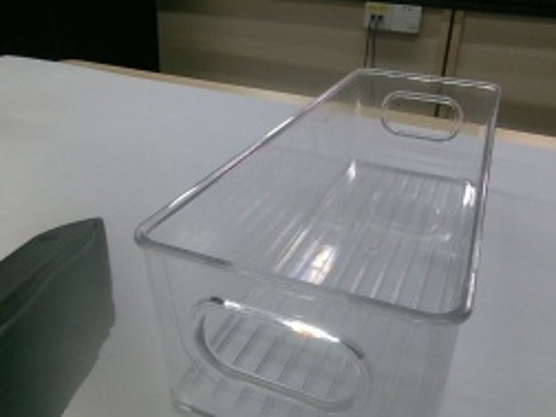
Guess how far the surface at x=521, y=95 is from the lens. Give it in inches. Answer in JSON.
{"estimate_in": 55.4}
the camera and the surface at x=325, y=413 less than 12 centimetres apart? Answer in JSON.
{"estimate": false}
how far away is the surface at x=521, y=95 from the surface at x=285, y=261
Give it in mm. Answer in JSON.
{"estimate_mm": 1411}
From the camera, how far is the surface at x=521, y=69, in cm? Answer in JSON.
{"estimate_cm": 137.5}
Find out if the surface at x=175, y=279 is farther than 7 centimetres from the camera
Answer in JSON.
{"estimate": true}
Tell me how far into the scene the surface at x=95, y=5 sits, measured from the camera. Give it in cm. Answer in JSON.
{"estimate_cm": 142.0}
